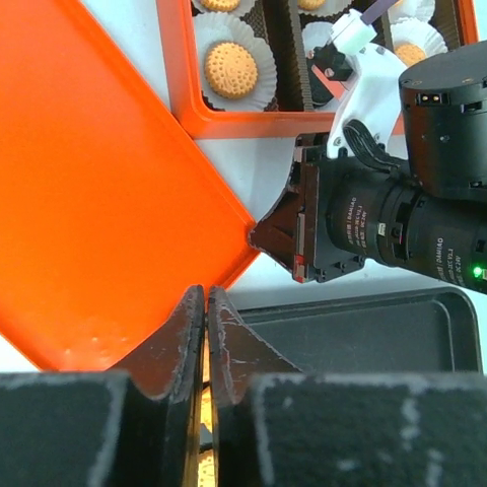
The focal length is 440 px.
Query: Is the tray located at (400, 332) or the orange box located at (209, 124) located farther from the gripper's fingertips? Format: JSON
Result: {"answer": "tray"}
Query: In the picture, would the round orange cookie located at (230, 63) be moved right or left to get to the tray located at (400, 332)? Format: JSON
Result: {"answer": "right"}
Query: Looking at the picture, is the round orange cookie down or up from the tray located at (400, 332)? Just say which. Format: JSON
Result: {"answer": "up"}
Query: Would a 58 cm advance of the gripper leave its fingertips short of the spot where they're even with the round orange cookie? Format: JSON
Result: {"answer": false}
